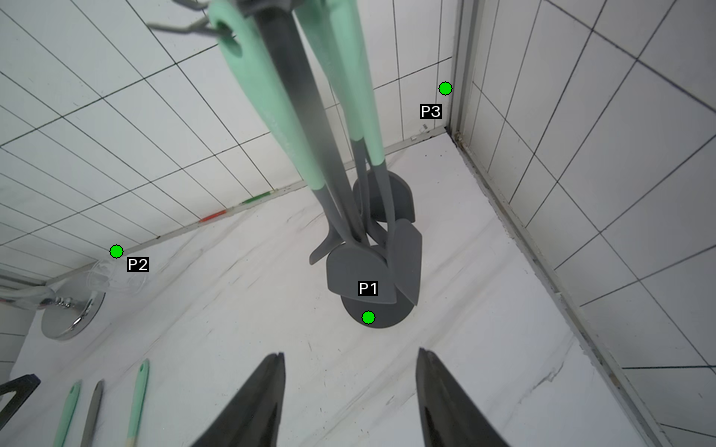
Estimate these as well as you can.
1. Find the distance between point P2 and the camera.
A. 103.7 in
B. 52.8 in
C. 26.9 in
C
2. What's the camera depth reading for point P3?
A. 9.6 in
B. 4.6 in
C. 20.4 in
C
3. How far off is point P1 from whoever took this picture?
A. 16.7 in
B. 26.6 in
A
